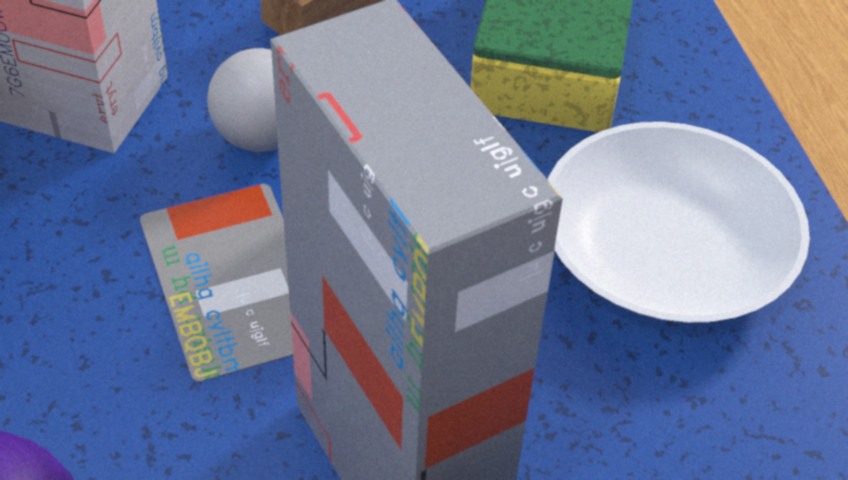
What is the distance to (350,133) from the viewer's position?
12.81 inches

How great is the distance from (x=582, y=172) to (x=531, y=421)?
0.377ft

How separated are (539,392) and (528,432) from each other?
0.018 meters

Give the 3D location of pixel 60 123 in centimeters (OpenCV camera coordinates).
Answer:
(-15.1, -4.8, 55.4)

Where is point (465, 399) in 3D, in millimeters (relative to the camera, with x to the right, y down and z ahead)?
(11, 43, 360)

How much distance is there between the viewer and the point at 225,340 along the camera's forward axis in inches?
19.52

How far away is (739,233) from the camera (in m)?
0.534

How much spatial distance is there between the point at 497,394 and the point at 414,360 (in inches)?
1.50

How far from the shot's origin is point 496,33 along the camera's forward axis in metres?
0.557

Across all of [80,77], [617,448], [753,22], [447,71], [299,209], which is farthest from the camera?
[753,22]

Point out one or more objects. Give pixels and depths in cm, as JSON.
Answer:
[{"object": "bowl", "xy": [678, 222], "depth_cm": 53.7}]

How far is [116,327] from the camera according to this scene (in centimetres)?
49.9

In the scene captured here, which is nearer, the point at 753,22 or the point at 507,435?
the point at 507,435

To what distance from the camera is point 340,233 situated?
1.167 feet

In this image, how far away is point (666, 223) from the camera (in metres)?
0.537

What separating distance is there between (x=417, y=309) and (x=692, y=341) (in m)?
0.210

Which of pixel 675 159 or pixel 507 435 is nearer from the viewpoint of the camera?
pixel 507 435

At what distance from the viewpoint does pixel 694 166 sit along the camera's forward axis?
0.551 m
